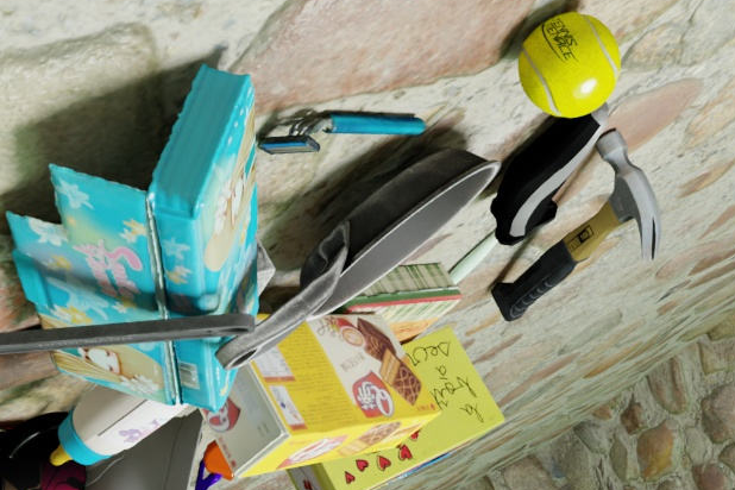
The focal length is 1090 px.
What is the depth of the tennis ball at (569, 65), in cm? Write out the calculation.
Edges: (570, 12), (570, 119)
Actual size across the view ≈ 7.0 cm
Size in pixels = 119 - 12 = 107 px
Distance from the camera = focal length · actual size / size in pixels = 1090 · 7.0 / 107 = 71.3 cm
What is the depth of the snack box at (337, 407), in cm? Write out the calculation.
Edges: (209, 428), (412, 364)
Actual size across the view ≈ 17.2 cm
Size in pixels = √((412 - 209)² + (428 - 364)²) = 213 px
Distance from the camera = focal length · actual size / size in pixels = 1090 · 17.2 / 213 = 88.0 cm
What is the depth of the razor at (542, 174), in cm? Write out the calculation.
Edges: (580, 116), (503, 244)
Actual size across the view ≈ 12.6 cm
Size in pixels = √((580 - 503)² + (244 - 116)²) = 149 px
Distance from the camera = focal length · actual size / size in pixels = 1090 · 12.6 / 149 = 92.2 cm
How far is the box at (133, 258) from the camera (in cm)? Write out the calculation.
Edges: (201, 66), (201, 407)
Actual size across the view ≈ 20.0 cm
Size in pixels = 407 - 66 = 341 px
Distance from the camera = focal length · actual size / size in pixels = 1090 · 20.0 / 341 = 63.9 cm
